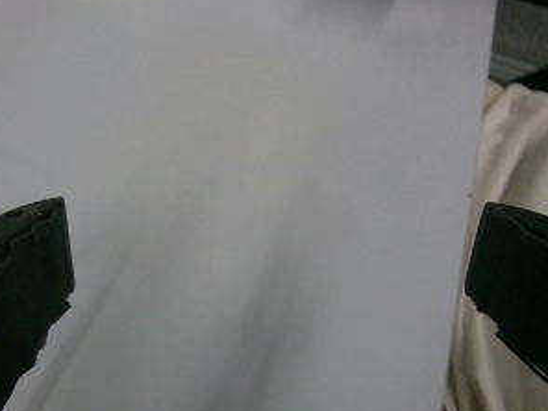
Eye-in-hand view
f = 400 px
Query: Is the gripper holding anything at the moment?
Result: No, nothing
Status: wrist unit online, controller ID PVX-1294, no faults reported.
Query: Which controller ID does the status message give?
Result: PVX-1294
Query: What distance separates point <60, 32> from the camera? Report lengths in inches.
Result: Roughly 11.2 in.
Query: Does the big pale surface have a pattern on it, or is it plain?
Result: Plain, with faint shadows
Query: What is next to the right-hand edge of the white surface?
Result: Some creased beige fabric is next to the right edge of the white surface.
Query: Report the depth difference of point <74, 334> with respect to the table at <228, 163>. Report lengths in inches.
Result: Roughly -2.4 in.
